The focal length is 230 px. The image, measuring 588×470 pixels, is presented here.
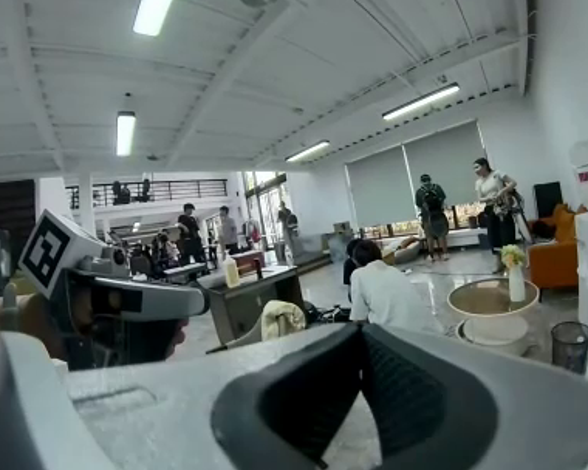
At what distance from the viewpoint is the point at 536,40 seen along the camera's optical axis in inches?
44.29

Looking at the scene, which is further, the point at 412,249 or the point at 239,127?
the point at 412,249

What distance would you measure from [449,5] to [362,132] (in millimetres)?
3324

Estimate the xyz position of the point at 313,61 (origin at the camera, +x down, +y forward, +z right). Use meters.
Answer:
(-1.980, 2.270, 0.126)

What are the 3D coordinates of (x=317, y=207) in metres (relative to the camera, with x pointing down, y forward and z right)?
(-0.711, 6.145, 0.616)

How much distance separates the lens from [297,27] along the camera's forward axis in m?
1.725

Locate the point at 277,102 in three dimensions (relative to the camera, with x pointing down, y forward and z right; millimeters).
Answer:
(-1907, 3156, -310)

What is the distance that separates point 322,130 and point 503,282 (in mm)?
3616

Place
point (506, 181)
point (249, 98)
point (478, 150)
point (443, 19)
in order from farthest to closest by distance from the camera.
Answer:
point (478, 150)
point (249, 98)
point (506, 181)
point (443, 19)

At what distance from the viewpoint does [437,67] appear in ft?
6.968

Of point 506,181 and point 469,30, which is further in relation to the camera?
point 506,181

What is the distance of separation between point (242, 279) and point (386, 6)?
2.893m

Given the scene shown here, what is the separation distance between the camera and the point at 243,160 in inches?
203.03

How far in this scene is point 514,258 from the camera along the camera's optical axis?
947mm

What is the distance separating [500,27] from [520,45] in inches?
14.66

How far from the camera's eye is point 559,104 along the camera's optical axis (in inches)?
47.32

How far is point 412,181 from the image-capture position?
4.639 meters

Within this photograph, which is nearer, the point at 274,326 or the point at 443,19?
the point at 274,326

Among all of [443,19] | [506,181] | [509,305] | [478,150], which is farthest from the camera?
[478,150]

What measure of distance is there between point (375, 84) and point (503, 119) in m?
2.641

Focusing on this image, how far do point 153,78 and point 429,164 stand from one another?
4955 millimetres

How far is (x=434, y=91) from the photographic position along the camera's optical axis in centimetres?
239.4

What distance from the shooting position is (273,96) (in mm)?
2972
